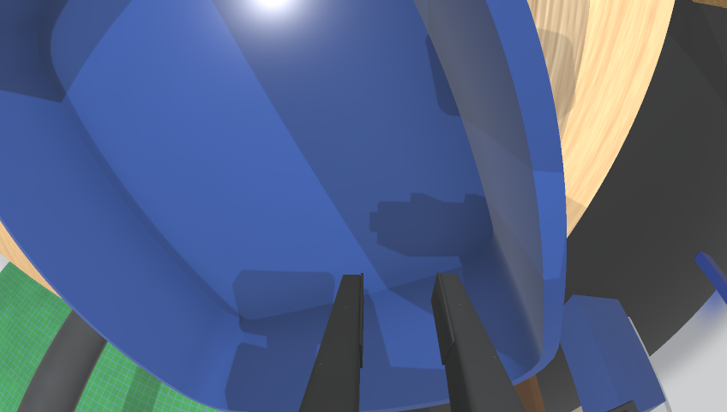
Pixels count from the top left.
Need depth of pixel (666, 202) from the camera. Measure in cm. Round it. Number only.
112
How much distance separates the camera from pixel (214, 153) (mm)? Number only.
149
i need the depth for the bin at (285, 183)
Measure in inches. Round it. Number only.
6
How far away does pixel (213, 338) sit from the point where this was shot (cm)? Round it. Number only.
21
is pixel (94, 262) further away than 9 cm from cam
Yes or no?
Yes
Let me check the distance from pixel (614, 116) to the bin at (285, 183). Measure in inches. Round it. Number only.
8
